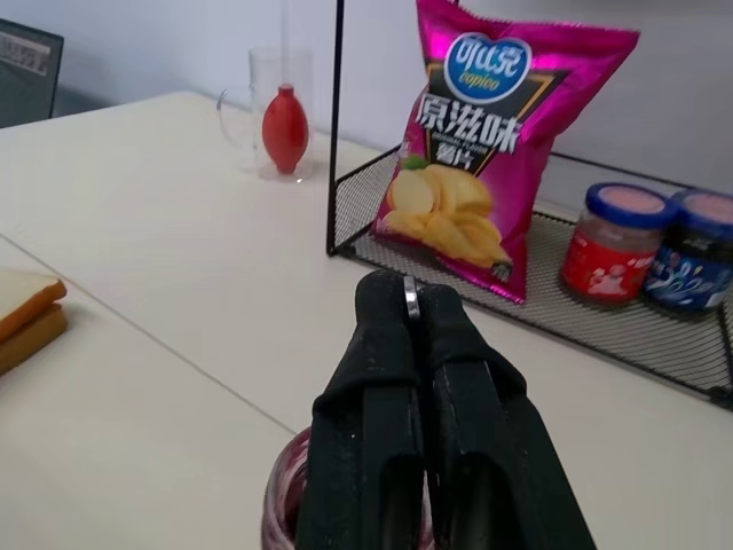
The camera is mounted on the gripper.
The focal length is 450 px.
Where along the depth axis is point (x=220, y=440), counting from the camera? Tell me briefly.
Roughly 9.0 in.
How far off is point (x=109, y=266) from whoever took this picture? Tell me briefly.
13.5 in.
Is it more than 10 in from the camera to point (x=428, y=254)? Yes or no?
Yes.
